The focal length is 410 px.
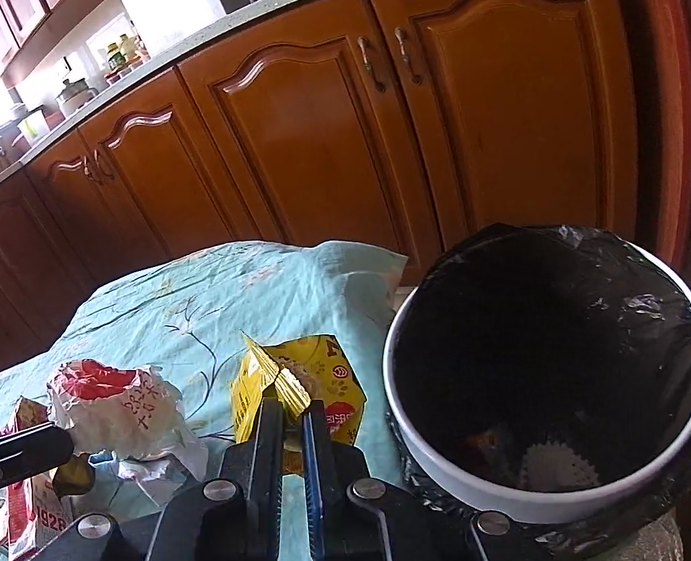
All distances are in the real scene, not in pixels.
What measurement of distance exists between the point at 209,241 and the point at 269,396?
3.523 ft

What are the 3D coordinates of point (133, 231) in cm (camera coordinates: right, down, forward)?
(-68.2, -16.8, 118.9)

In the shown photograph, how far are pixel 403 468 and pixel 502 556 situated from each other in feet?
0.515

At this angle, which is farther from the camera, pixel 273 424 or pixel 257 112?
pixel 257 112

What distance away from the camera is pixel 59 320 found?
1299 millimetres

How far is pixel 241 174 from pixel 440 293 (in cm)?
78.2

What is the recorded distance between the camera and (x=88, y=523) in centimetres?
5.5

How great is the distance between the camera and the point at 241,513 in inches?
2.80

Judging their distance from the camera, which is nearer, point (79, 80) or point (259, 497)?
point (259, 497)

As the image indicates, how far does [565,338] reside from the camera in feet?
0.942

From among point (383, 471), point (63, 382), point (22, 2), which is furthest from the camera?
point (22, 2)

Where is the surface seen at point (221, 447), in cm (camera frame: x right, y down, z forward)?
(-8.2, 11.3, 25.0)

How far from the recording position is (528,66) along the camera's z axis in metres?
0.602

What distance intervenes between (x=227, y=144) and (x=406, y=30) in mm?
493

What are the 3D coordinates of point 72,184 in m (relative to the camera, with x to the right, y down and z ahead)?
(-0.914, -0.347, 1.135)

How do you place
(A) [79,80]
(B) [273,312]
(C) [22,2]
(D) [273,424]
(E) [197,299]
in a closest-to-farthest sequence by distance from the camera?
1. (D) [273,424]
2. (B) [273,312]
3. (E) [197,299]
4. (C) [22,2]
5. (A) [79,80]

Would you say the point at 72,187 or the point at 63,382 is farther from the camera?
the point at 72,187

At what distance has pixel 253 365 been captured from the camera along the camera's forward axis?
0.141 m

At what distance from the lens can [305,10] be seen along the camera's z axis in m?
0.640

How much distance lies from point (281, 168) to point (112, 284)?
0.451m

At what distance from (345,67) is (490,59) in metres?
0.273

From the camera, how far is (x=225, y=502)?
0.227ft

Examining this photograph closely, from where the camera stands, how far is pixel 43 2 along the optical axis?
3.017ft
